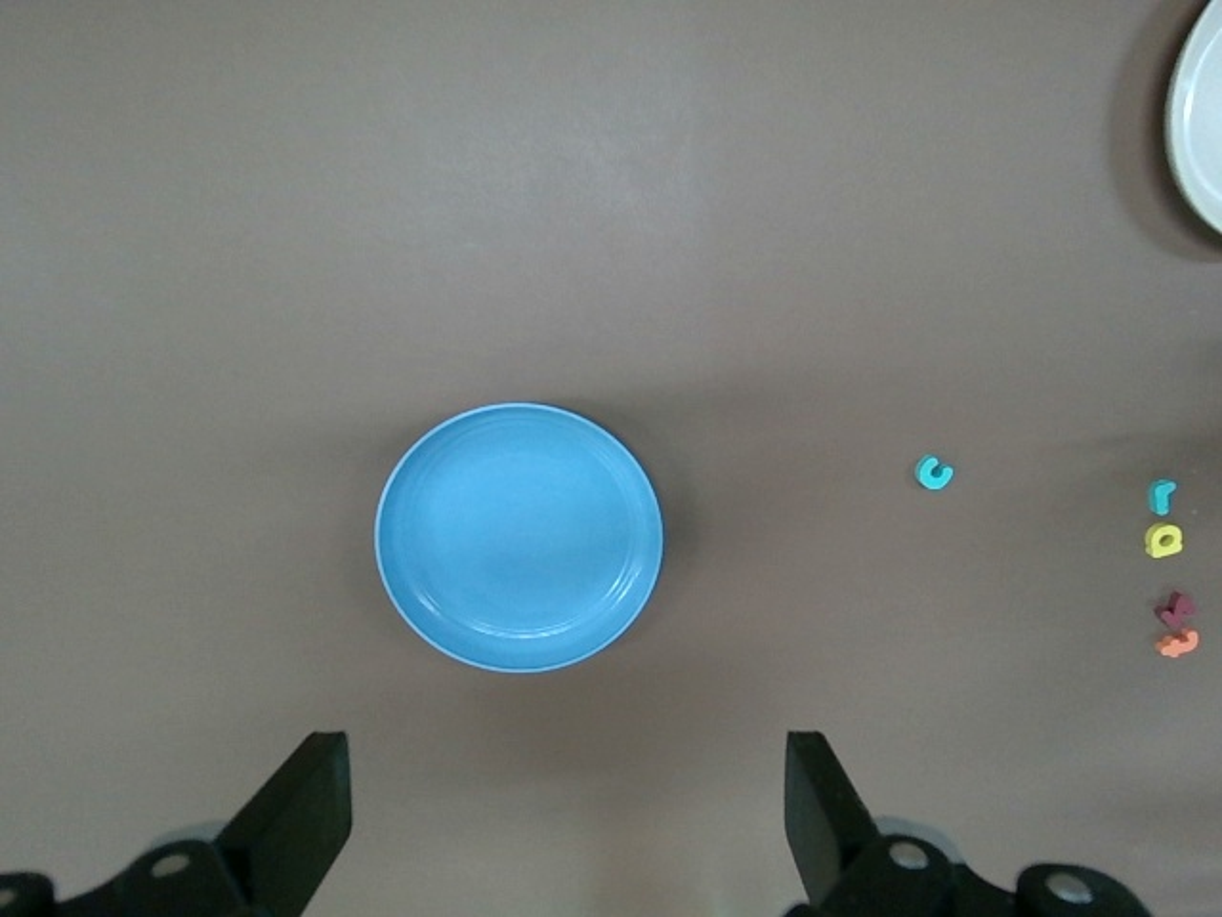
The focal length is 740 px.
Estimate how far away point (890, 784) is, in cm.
61.5
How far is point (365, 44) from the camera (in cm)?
45.0
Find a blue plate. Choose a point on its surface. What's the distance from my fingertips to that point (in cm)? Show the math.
Where the fingertips would meet: pixel (570, 746), depth ≈ 16.4 cm
Blue plate: pixel (520, 516), depth ≈ 53.1 cm
Ahead = object depth - fingertip depth = 53.1 - 16.4 = 36.7 cm
Right of the fingertips ≈ -5.9 cm
Down from the fingertips ≈ -2.7 cm
Distance = sqrt(ahead^2 + right^2 + down^2) = sqrt(36.7^2 + (-5.9)^2 + (-2.7)^2) = 37.3 cm
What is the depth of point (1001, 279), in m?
0.515
